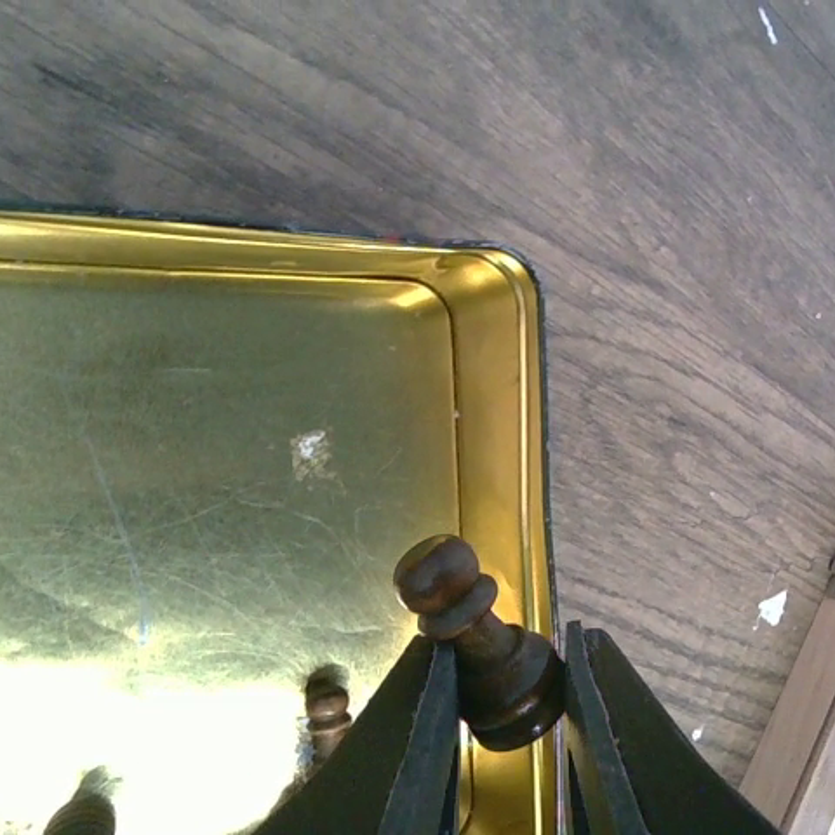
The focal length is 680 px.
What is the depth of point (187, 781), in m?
0.169
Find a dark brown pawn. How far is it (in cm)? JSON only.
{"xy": [510, 668], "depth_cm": 8.7}
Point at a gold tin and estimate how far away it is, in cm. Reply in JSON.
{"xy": [209, 425], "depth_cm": 17.1}
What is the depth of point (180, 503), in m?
0.168
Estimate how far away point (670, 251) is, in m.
0.248
